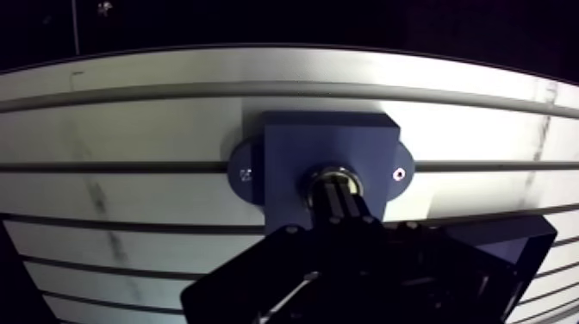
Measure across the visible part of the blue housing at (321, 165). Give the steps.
True size ≈ 11.6 cm
Edge pixels: (227, 177), (411, 155)
Size in the image = sqrt((411 - 227)^2 + (177 - 155)^2) = 185 px
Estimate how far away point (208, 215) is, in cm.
22.3
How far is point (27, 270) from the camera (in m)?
0.25
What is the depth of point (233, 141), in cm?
19.9
